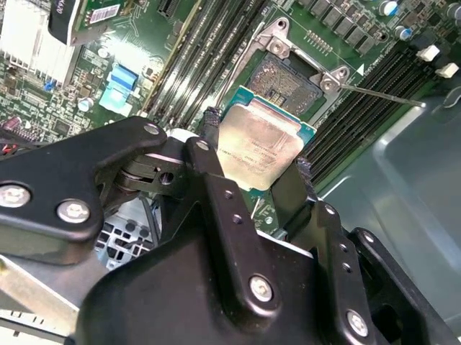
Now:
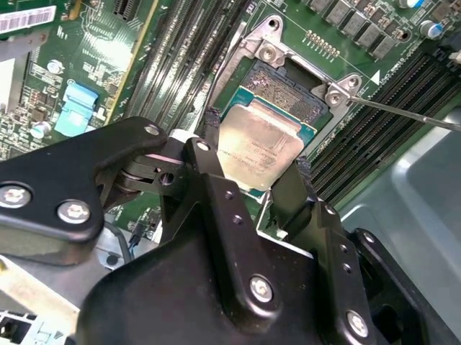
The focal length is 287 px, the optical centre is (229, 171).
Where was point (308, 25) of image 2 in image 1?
[309, 26]
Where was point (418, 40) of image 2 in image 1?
[393, 41]
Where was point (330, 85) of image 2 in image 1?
[324, 74]
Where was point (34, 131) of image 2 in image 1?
[81, 105]
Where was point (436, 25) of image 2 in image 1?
[406, 30]
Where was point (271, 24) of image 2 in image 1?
[280, 24]
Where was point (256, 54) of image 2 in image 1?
[267, 48]
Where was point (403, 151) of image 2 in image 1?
[383, 131]
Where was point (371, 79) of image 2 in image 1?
[357, 71]
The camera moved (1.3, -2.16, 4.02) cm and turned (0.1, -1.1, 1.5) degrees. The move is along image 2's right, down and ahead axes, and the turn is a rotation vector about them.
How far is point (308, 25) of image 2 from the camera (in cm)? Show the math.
In image 1: (309, 26)
Lens distortion: small
Corrected for the turn = (309, 26) rotated by (-0.1, 1.1, -1.5) degrees = (311, 24)
Shift in x = 311 - 308 = 3 px, too small to triangulate
Depth by eye ≈ 14.6 cm
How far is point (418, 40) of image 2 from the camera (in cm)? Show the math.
In image 1: (393, 41)
Lens distortion: small
Corrected for the turn = (393, 41) rotated by (-0.1, 1.1, -1.5) degrees = (397, 36)
Shift in x = 397 - 418 = -21 px
Pixels from centre = 397 - 229 = 168 px
Depth = (focal length * move right - pixels from centre * move ahead) / shift = (287 * 1.3 - 168 * 4.02) / (-21) = (373.1 - 675.36) / (-21) = -302.26 / (-21) = 14.4 cm
